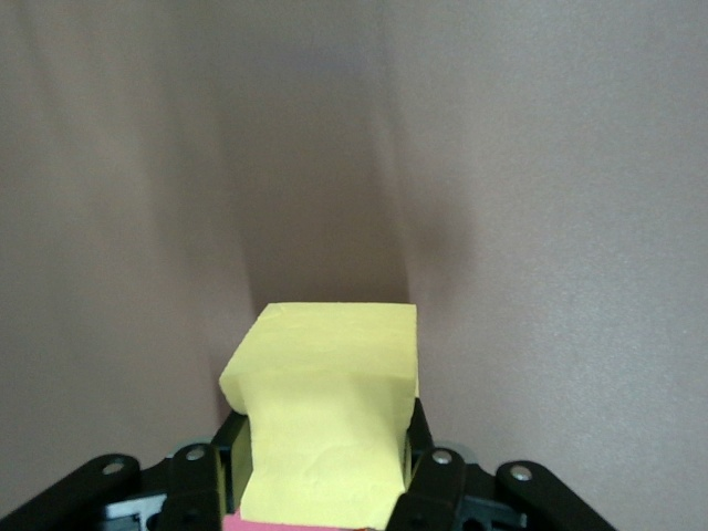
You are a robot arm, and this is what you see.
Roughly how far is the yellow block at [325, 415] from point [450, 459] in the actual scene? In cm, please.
4.0 cm
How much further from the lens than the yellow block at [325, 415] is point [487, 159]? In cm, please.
3.7 cm
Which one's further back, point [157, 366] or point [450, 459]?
Point [157, 366]
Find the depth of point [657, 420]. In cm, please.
17.7 cm
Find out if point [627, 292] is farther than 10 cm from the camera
Yes
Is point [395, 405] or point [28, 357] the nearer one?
Point [395, 405]
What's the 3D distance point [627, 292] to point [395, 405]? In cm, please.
10.8 cm
